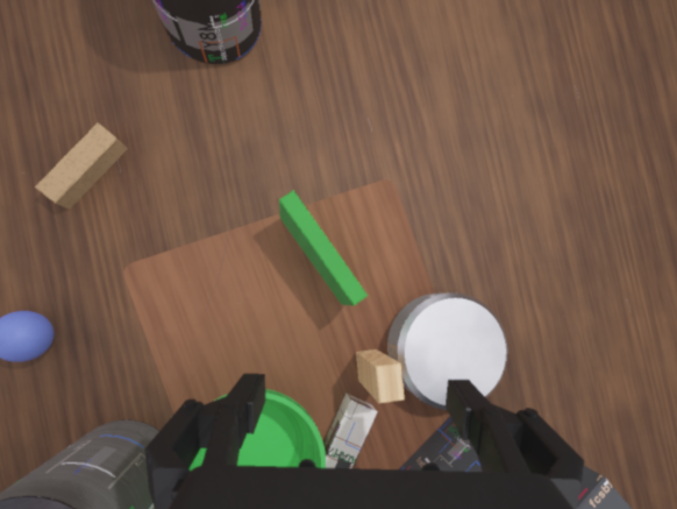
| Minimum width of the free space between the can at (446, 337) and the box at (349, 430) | 2.8 cm |
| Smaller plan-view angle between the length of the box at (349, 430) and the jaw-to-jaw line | 66 degrees |
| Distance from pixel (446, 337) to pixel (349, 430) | 9.7 cm |
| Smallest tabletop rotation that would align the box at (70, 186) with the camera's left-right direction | 51 degrees |
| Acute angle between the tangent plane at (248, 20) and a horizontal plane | 90 degrees |
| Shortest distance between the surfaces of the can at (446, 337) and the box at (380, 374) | 0.8 cm |
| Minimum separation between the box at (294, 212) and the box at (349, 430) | 6.9 cm |
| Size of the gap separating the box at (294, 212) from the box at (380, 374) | 3.9 cm |
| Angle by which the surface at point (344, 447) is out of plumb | 90 degrees |
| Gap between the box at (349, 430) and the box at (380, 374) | 1.2 cm |
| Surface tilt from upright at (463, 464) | 0 degrees |
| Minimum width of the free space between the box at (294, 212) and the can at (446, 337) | 3.7 cm |
